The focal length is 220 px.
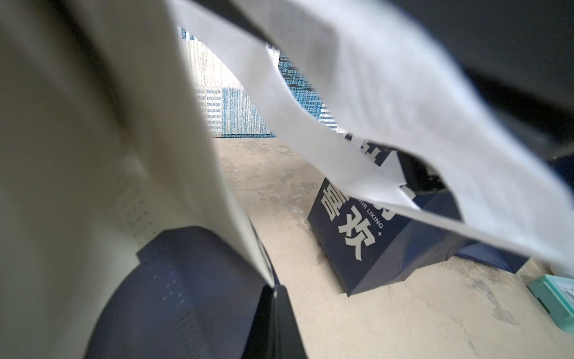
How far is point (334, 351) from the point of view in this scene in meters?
0.23

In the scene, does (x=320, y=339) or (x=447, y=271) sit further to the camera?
(x=447, y=271)

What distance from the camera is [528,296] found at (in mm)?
337

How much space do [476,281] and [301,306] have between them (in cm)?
27.8

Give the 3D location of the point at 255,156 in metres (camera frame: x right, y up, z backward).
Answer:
(-0.074, 0.048, -0.485)

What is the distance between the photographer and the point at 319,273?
0.30 metres

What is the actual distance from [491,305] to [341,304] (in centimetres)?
21.8

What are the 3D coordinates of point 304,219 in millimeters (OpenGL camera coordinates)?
(28, -63, -371)

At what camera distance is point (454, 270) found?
34.6cm

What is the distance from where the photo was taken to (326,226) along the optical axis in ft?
1.00

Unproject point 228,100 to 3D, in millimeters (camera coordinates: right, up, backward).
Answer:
(-143, 179, -510)

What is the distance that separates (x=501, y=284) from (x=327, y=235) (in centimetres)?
28.1

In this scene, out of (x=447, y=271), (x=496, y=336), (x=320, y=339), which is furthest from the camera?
(x=447, y=271)

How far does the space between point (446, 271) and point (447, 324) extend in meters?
0.08

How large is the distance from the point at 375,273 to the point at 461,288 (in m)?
0.18

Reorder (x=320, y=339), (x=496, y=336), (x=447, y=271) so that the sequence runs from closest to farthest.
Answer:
(x=320, y=339), (x=496, y=336), (x=447, y=271)

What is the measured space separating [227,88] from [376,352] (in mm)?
511

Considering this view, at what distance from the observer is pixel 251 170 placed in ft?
1.47

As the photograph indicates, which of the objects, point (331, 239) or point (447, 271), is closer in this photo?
point (331, 239)

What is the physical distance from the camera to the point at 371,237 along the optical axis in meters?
0.23

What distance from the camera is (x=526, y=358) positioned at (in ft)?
0.89

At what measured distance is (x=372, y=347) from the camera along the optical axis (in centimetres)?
24.3

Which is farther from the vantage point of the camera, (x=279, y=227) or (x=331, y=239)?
(x=279, y=227)
